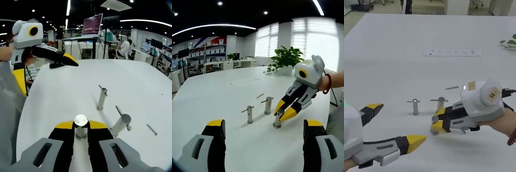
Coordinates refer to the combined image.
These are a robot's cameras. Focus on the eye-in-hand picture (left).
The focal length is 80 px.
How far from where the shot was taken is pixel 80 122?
103mm

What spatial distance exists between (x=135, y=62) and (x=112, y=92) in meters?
0.61

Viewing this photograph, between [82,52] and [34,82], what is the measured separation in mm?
1885

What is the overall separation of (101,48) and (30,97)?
6.663 ft

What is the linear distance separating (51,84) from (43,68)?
0.665 ft

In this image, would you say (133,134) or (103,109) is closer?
(133,134)

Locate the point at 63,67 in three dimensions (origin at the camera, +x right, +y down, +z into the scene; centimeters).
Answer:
(-12.4, -10.3, 40.9)

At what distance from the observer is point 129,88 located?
0.896ft

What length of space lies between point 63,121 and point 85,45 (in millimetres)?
1987

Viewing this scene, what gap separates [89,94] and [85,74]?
0.13 meters

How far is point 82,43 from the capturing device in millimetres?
1755

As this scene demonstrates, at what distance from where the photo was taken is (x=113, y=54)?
2.17 meters

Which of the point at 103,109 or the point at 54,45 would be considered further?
the point at 54,45

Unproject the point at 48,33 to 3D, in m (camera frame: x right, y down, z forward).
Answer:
(-2.579, -3.747, 3.989)

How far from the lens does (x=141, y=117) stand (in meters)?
0.16

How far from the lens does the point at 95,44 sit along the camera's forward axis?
758mm

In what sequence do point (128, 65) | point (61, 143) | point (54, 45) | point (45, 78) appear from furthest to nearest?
point (54, 45)
point (128, 65)
point (45, 78)
point (61, 143)

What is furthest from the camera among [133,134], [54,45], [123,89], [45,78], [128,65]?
[54,45]

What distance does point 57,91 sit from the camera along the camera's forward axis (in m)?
0.24

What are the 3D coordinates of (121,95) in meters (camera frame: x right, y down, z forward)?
(0.120, 0.033, 0.236)

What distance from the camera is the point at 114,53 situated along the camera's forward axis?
7.079 feet

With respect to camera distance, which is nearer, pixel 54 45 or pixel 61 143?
pixel 61 143

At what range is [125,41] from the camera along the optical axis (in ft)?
5.93
